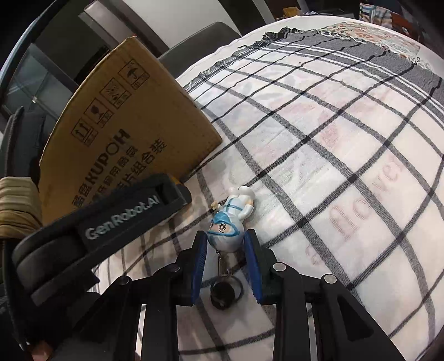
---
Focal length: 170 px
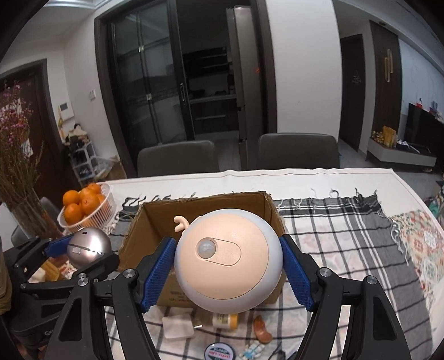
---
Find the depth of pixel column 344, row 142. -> 268.9 centimeters.
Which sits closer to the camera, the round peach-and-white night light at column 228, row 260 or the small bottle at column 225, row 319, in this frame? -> The round peach-and-white night light.
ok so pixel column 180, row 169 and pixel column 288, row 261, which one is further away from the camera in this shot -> Pixel column 180, row 169.
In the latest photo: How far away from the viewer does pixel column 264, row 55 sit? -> 107.2 centimeters.
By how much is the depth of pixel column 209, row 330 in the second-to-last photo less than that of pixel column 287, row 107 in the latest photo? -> 114.5 centimeters.
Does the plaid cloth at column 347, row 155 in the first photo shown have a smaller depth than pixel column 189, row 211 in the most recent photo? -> Yes.
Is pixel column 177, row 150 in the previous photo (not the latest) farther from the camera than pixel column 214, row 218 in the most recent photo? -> Yes.
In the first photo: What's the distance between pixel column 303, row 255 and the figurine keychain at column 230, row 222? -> 5.6 centimeters.
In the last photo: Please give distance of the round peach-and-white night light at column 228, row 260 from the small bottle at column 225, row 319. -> 21.2 centimeters.
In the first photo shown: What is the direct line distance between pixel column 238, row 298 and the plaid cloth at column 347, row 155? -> 14.1 centimeters.
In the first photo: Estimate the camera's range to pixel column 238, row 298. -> 10.8 centimeters.
